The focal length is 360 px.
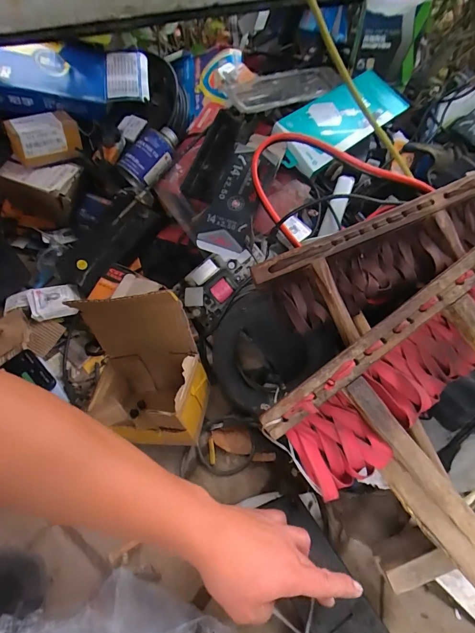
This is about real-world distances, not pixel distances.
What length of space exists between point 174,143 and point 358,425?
0.575 m

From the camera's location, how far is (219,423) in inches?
20.02

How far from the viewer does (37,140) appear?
64.7 centimetres

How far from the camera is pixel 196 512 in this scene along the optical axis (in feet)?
0.950

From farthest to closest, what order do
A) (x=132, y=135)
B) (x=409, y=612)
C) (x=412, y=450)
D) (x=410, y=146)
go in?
1. (x=132, y=135)
2. (x=410, y=146)
3. (x=409, y=612)
4. (x=412, y=450)

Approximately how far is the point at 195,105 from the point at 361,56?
329 mm

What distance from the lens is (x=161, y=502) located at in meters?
0.273

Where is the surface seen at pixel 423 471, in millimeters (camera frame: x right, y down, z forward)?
(180, 150, 353)

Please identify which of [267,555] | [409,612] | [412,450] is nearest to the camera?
[267,555]

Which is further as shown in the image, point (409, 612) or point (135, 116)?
point (135, 116)

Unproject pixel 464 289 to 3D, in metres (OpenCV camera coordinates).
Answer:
(0.233, -0.028, 0.374)

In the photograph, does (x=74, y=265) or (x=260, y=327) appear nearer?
(x=260, y=327)

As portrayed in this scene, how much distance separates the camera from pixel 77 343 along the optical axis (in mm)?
597

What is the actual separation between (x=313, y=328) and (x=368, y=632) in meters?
0.320

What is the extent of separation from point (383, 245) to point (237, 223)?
8.06 inches

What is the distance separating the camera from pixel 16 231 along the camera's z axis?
0.719m

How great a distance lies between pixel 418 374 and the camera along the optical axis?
0.401m

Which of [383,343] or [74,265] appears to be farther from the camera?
[74,265]

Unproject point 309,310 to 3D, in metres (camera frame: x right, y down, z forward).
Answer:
(0.088, -0.007, 0.446)

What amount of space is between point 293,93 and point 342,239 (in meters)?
0.395

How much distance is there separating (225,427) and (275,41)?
84.4cm

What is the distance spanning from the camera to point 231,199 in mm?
540

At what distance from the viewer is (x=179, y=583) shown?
1.349 feet
